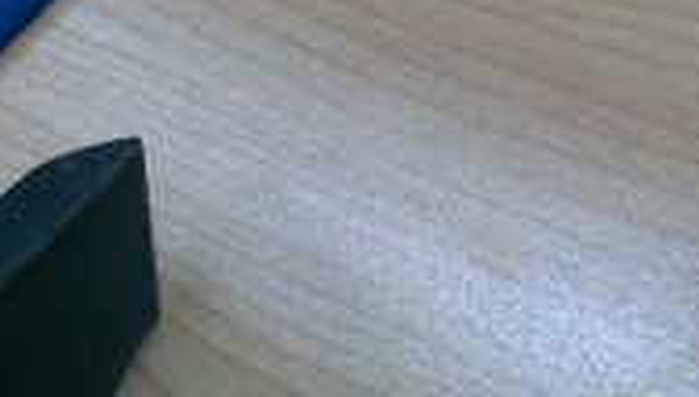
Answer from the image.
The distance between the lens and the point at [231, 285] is 10.6 centimeters.
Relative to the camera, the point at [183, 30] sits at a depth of 12.2 centimeters.
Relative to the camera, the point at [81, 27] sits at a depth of 12.4 centimeters.
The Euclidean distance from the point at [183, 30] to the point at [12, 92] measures 2.6 centimeters.
